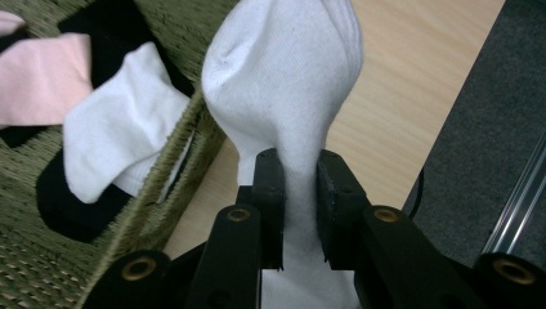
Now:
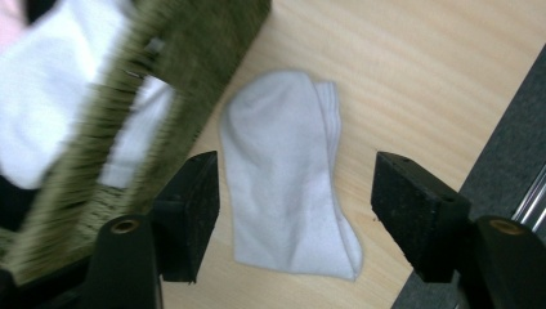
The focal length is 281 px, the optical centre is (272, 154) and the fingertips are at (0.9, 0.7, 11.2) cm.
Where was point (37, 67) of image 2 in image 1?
[101, 116]
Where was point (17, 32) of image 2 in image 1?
[87, 93]
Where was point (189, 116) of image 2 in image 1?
[208, 151]
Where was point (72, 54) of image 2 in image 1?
[124, 107]
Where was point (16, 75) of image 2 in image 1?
[85, 122]
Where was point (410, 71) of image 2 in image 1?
[364, 115]
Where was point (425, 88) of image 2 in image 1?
[375, 127]
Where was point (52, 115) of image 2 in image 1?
[111, 150]
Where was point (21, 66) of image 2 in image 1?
[89, 116]
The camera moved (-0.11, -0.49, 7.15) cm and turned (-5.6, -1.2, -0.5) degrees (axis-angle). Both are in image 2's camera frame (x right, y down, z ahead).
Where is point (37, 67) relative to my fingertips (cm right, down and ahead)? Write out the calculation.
Same point in image 1: (101, 116)
Lens distortion: small
With the camera's turn undone = (101, 116) rotated by (5.6, 1.2, 0.5) degrees = (106, 87)
Disparity in x = 106 − 37 = 69 px
Pixels from centre = 106 − 272 = -166 px
Depth = (focal length × move right − pixels from centre × move ahead) ÷ disparity = (281 × (-0.11) − (-166) × 7.15) ÷ 69 = (-30.91 − (-1186.9)) ÷ 69 = 1155.99 ÷ 69 = 16.8 cm
Right of the camera ≈ -14.2 cm
Down from the camera ≈ -5.2 cm
Offset = (right, down, depth) − fingertips = (-14.2, -5.2, 16.8) − (0.9, 0.7, 11.2) = (-15.1, -5.9, 5.6) cm
If I closed now, would that point be between the fingertips? no
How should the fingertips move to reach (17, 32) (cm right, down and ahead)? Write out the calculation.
Same point in image 1: (87, 93)
Lens distortion: small
With the camera's turn undone = (87, 93) rotated by (5.6, 1.2, 0.5) degrees = (91, 63)
Disparity in x = 91 − 17 = 74 px
Pixels from centre = 91 − 272 = -181 px
Depth = (focal length × move right − pixels from centre × move ahead) ÷ disparity = (281 × (-0.11) − (-181) × 7.15) ÷ 74 = (-30.91 − (-1294.15)) ÷ 74 = 1263.24 ÷ 74 = 17.1 cm
Right of the camera = (x − centre x) × depth ÷ focal length = (17 − 272) × 17.1 ÷ 281 = -15.5 cm
Down from the camera = (y − centre y) × depth ÷ focal length = (32 − 154) × 17.1 ÷ 281 = -7.4 cm
Offset = (right, down, depth) − fingertips = (-15.5, -7.4, 17.1) − (0.9, 0.7, 11.2) = (-16.4, -8.1, 5.9) cm
If I closed now, would that point be between the fingertips? no
